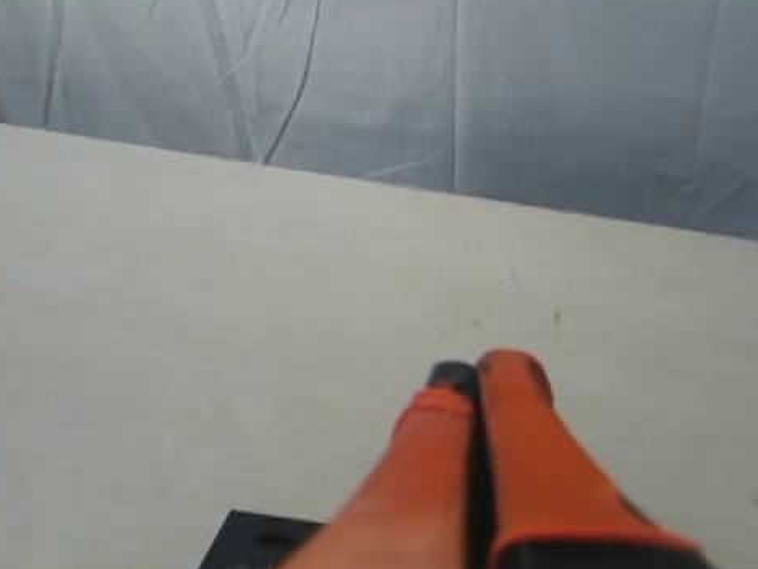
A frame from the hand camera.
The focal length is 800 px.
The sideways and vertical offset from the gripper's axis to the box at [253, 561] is 9.2 cm to the left and 18.6 cm down.
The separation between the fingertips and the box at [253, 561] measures 26.7 cm.
